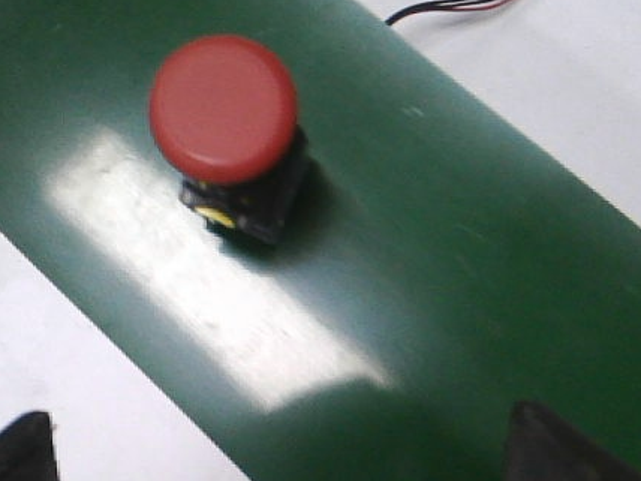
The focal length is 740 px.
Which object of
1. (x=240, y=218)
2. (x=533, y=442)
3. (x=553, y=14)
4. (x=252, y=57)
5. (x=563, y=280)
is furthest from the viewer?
(x=553, y=14)

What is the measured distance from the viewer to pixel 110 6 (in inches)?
10.66

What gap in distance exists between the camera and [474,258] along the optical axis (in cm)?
24.7

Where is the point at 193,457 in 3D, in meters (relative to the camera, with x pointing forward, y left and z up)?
(0.304, 0.053, -0.091)

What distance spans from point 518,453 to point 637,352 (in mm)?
149

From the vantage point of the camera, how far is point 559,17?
0.343 metres

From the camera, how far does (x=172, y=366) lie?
243mm

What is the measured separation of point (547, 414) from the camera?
11.0 cm

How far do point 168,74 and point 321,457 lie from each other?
127 mm

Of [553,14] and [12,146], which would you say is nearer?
[12,146]

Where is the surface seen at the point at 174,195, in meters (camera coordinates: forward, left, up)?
(0.256, 0.051, 0.016)

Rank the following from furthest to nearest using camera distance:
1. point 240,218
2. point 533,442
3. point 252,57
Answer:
point 240,218
point 252,57
point 533,442

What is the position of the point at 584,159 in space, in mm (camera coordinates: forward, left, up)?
(326, -113, 34)

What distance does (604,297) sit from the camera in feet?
0.801

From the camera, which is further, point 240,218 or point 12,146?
point 12,146

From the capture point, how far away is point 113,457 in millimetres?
305

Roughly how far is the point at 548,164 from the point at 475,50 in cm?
10.2

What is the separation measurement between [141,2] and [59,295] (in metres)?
0.131

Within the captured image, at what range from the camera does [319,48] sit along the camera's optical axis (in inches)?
10.44

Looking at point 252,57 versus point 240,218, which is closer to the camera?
point 252,57

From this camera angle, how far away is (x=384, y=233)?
250 millimetres

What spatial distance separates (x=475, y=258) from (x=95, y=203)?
13.2cm

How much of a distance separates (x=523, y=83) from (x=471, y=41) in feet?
0.098
